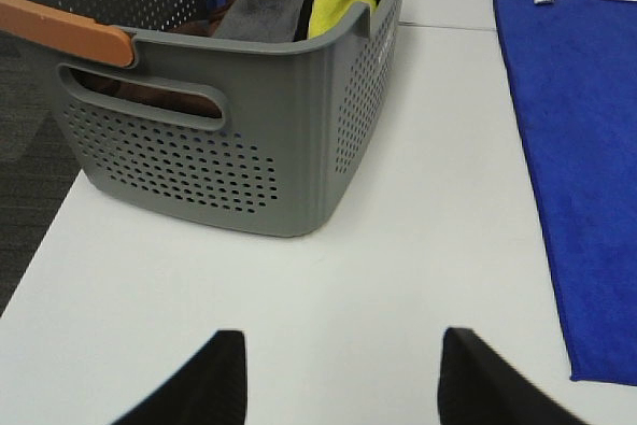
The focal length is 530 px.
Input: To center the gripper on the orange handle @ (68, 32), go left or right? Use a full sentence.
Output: With respect to the fingers, the orange handle @ (68, 32) is located on the left.
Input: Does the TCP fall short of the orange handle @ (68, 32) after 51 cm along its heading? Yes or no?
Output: no
